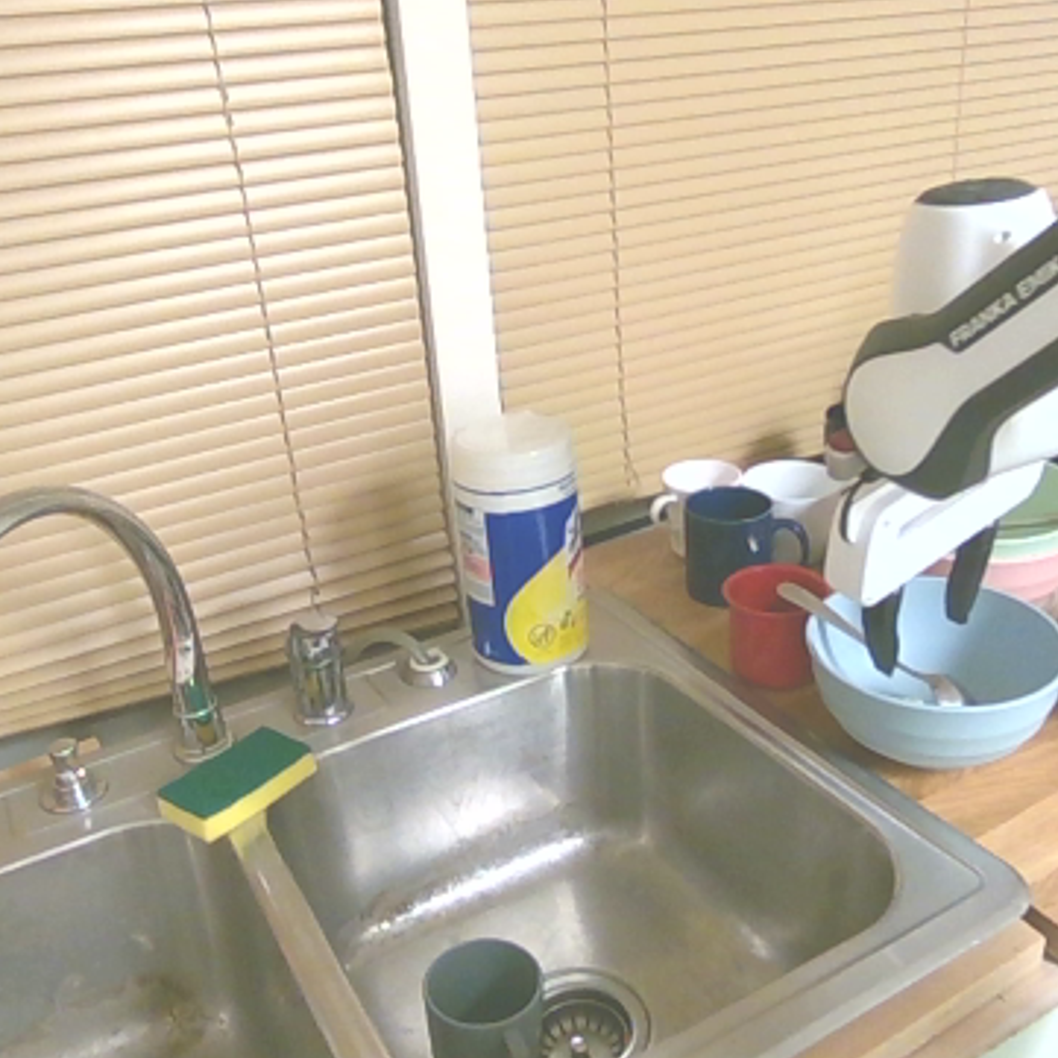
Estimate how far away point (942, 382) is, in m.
0.572
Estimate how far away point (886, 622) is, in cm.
80.3
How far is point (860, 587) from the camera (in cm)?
74.7
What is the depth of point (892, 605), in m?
0.793
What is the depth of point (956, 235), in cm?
65.8
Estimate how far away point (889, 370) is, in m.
0.599
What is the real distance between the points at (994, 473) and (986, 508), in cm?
20.8
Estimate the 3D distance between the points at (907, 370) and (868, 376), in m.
0.027
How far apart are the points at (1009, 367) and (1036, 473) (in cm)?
32.2
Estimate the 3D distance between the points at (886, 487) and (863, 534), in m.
0.035
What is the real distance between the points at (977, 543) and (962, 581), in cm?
3.9
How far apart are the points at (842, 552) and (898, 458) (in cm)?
15.0
